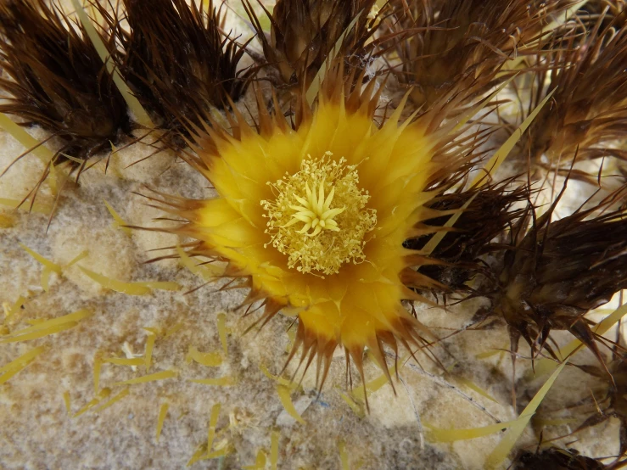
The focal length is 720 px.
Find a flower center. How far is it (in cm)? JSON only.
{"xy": [320, 215], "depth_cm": 12.4}
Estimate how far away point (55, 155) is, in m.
0.130
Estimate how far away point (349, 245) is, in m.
0.130
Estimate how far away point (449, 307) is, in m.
0.134
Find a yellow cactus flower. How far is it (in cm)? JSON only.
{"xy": [321, 218], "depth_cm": 12.4}
